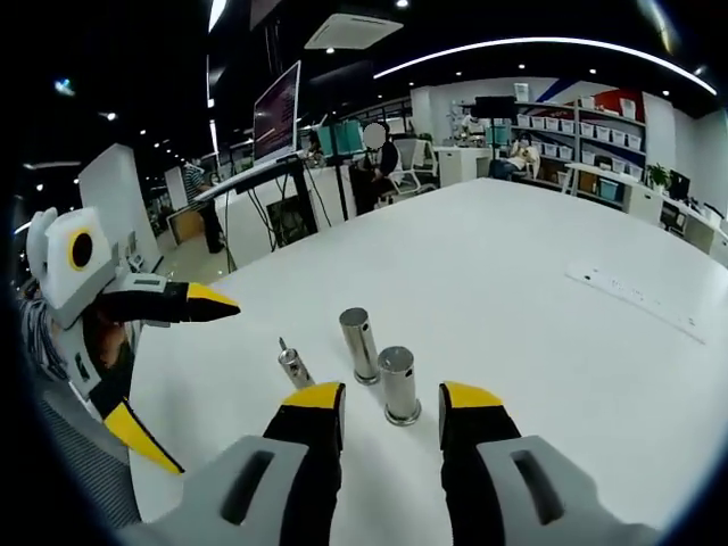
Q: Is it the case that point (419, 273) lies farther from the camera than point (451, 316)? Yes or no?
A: yes
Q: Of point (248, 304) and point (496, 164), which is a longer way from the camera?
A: point (496, 164)
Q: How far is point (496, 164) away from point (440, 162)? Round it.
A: 87 cm
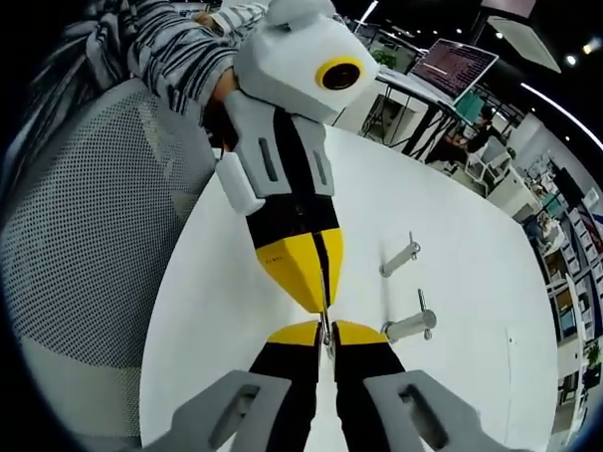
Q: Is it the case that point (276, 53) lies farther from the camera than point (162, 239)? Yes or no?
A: no
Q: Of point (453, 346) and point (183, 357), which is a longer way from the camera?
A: point (453, 346)
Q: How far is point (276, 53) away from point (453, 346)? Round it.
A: 36 cm
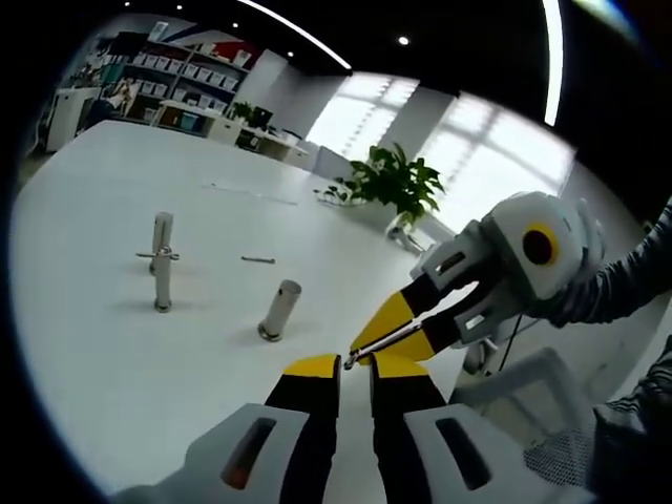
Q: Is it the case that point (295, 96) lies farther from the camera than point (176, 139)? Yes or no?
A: yes
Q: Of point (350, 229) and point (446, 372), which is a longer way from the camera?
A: point (350, 229)
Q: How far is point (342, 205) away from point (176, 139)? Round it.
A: 74 cm
